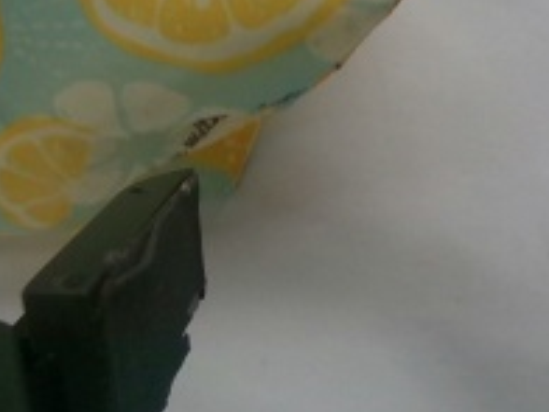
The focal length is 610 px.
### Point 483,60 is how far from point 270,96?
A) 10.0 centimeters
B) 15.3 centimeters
A

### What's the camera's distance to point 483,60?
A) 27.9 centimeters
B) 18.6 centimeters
B

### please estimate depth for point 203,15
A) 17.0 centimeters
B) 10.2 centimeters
B

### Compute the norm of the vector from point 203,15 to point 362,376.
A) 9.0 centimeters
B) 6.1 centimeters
A

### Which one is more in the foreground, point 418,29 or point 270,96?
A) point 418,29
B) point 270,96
B

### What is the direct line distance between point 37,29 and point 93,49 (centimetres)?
1.2 centimeters.

